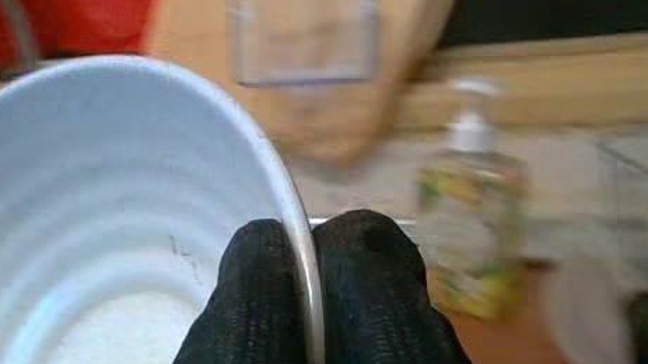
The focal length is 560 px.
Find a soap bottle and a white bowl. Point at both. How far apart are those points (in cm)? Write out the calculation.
Soap bottle: at (472, 193), depth ≈ 41.5 cm
White bowl: at (9, 301), depth ≈ 17.2 cm
Difference in the image plane ≈ 23.9 cm
Depth difference = 41.5 - 17.2 = 24.3 cm
Total distance = sqrt(difference in the image plane^2 + depth difference^2) = sqrt(23.9^2 + 24.3^2) = 34.1 cm
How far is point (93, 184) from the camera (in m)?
0.162
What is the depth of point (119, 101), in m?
0.142
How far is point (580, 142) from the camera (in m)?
0.501
